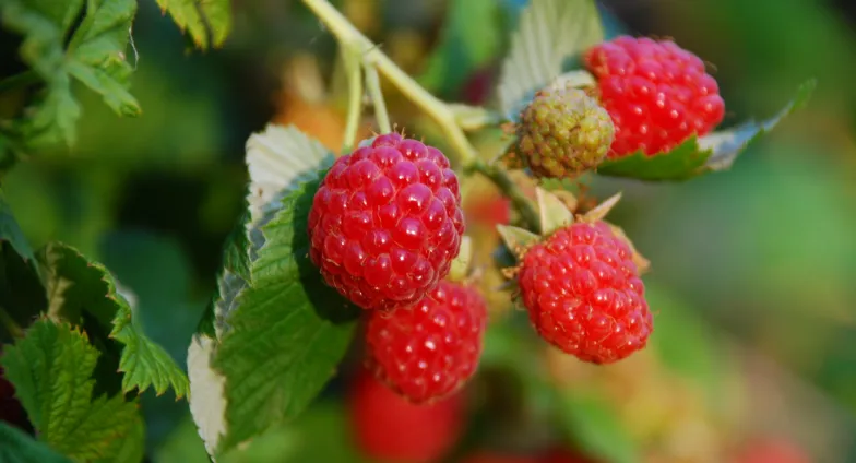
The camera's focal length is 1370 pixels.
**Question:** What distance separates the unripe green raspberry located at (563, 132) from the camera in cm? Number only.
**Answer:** 17.1

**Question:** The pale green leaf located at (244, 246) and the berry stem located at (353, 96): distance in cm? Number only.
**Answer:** 3.4

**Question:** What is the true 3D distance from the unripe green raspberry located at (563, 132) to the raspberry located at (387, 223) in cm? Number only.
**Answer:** 2.6

